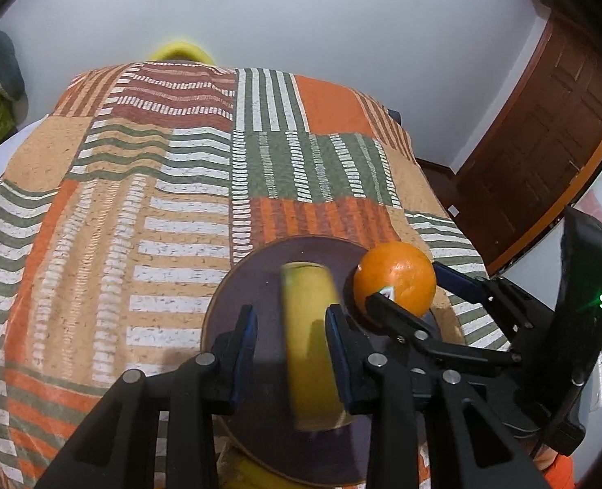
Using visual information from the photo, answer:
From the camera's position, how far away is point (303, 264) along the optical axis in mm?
177

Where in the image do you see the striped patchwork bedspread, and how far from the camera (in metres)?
(137, 214), 0.179 metres

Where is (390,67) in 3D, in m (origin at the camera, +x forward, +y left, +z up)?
(1.032, -0.484, 0.938)

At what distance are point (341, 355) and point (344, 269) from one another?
0.120 metres

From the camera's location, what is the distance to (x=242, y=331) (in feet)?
0.304

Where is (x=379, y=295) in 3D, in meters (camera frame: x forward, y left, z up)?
(0.149, -0.049, -0.031)

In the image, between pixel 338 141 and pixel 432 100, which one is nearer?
pixel 338 141

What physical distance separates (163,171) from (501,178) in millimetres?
2054

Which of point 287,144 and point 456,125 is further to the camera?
point 456,125

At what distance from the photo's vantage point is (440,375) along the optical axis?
0.214 ft

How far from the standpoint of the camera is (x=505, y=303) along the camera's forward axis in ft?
0.420

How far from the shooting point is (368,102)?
1.364ft

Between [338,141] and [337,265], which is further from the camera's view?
[338,141]

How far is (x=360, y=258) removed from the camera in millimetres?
211

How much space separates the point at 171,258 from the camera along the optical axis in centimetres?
17.2

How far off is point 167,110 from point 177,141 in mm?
69

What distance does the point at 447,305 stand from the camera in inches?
9.03

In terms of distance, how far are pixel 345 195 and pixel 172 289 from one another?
19.6cm
